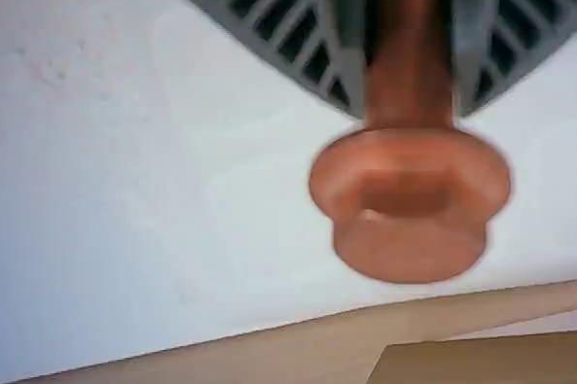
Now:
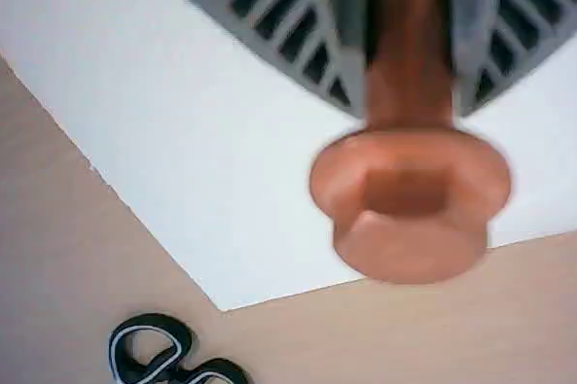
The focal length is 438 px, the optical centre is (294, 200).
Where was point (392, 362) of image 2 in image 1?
[476, 331]
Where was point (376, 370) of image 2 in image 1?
[458, 333]
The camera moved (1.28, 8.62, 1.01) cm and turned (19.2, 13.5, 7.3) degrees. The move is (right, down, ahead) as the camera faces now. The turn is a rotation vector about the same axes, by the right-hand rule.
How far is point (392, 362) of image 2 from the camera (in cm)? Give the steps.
Same point in image 1: (476, 331)
Lens distortion: small
Corrected for the turn = (476, 331) rotated by (-19.2, -13.5, -7.3) degrees = (408, 476)
Shift in y = 476 - 362 = 114 px
Pixels from centre = 476 - 200 = 276 px
Depth = (focal length * move down - pixels from centre * move ahead) / shift = (438 * 8.62 - 276 * 1.01) / 114 = (3775.56 - 278.76) / 114 = 3496.8 / 114 = 30.7 cm
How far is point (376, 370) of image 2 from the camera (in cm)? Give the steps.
Same point in image 1: (458, 333)
Lens distortion: small
Corrected for the turn = (458, 333) rotated by (-19.2, -13.5, -7.3) degrees = (391, 483)
Shift in y = 483 - 370 = 113 px
Pixels from centre = 483 - 200 = 283 px
Depth = (focal length * move down - pixels from centre * move ahead) / shift = (438 * 8.62 - 283 * 1.01) / 113 = (3775.56 - 285.83) / 113 = 3489.73 / 113 = 30.9 cm
